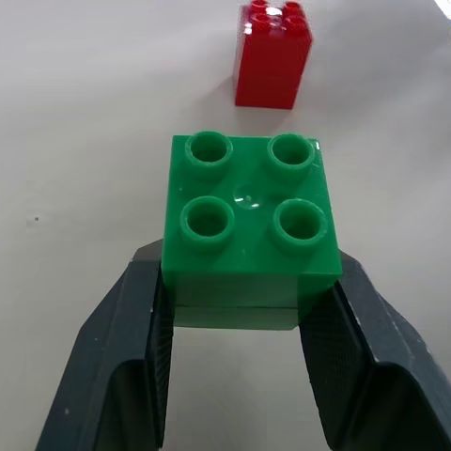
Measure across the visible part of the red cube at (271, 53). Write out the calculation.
True span: about 3.4 cm
Edge pixels: (237, 51), (307, 57)
Span in pixels = sqrt((307 - 237)^2 + (57 - 51)^2) = 70 px
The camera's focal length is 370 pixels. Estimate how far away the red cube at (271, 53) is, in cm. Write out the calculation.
Depth = focal length * true span / span in pixels = 370 * 3.4 / 70 = 18.0 cm
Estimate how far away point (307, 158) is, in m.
0.076
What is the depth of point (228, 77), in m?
0.212
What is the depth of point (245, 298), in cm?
7.8
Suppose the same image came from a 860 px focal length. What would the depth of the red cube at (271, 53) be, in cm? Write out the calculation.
Depth = focal length * true span / span in pixels = 860 * 3.4 / 70 = 41.8 cm
